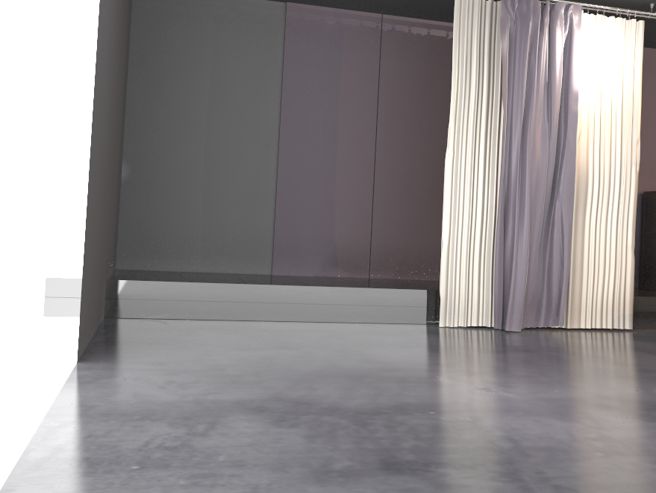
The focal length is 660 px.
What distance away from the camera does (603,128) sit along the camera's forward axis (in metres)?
6.00

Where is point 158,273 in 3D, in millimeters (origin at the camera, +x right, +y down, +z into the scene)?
(-1544, 241, 6011)

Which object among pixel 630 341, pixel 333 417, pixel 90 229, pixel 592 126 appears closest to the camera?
pixel 333 417

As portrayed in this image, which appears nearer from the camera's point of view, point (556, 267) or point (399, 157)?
point (556, 267)

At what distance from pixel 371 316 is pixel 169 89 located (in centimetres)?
285

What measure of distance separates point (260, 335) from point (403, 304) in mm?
1501

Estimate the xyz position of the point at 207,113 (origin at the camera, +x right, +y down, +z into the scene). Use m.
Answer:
(-1.16, -1.28, 6.29)

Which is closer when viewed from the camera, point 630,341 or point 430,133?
point 630,341

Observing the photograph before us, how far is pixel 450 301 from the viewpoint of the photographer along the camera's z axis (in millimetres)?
5699

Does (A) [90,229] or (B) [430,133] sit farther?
(B) [430,133]

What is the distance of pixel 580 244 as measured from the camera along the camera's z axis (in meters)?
5.98

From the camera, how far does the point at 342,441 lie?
253cm

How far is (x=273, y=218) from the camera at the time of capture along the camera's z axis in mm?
6492

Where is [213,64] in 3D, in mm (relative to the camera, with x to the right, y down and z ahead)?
(-1105, -1758, 6283)

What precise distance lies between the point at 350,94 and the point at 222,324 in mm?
2781

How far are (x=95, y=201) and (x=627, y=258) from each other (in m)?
4.67

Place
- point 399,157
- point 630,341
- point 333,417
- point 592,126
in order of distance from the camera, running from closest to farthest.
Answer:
point 333,417, point 630,341, point 592,126, point 399,157

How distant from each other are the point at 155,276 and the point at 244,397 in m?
2.80

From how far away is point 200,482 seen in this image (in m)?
2.07

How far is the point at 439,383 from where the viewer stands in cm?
359

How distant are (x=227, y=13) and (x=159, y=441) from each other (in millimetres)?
4903

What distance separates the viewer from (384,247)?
6756 mm

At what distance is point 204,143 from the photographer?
6.30 meters
